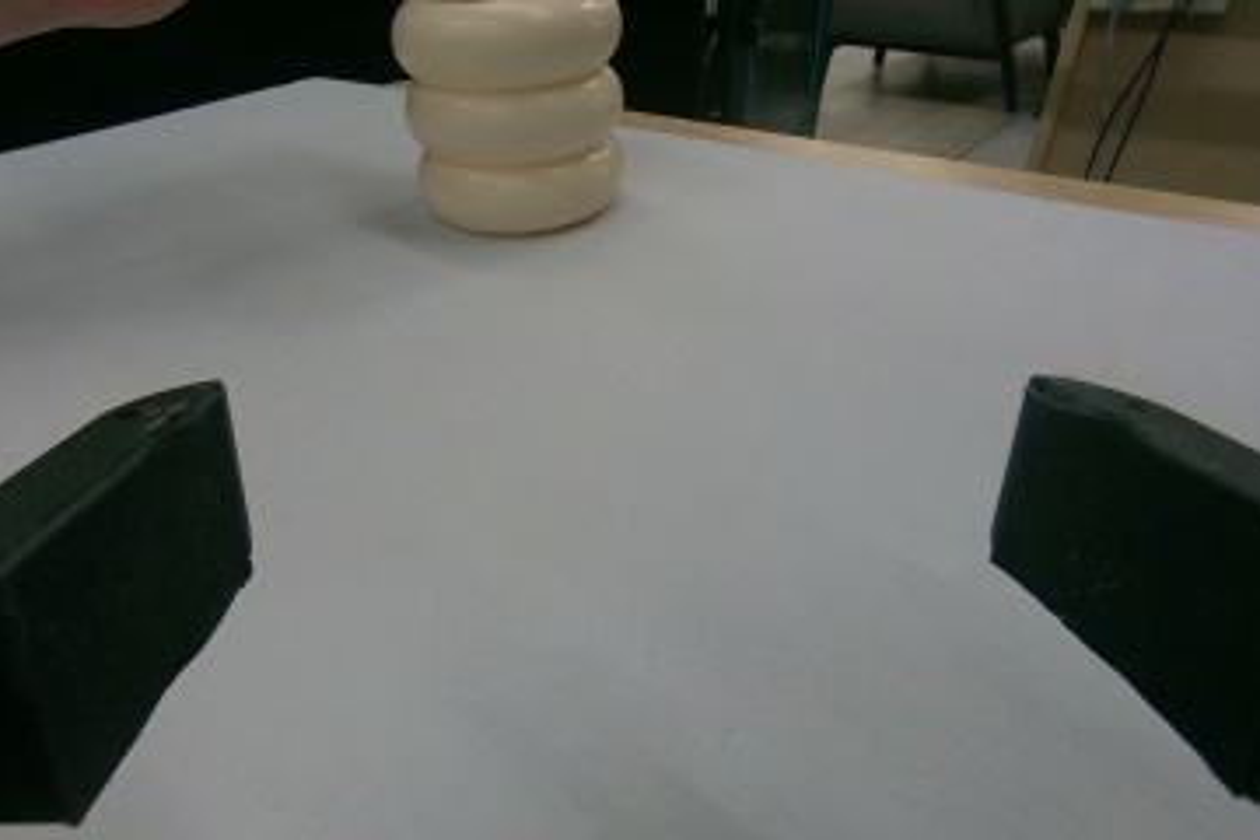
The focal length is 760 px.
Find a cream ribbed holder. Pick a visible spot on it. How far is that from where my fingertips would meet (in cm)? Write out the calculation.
Where the fingertips would meet: at (626, 463), depth ≈ 11.2 cm
Cream ribbed holder: at (519, 92), depth ≈ 32.5 cm
Forward = object depth - fingertip depth = 32.5 - 11.2 = 21.3 cm
Right of the fingertips ≈ -2.9 cm
Down from the fingertips ≈ -14.6 cm
Total distance = sqrt(forward^2 + right^2 + down^2) = sqrt(21.3^2 + (-2.9)^2 + (-14.6)^2) = 26.0 cm
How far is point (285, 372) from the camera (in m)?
0.272
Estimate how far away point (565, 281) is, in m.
0.318
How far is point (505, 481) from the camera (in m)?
0.216
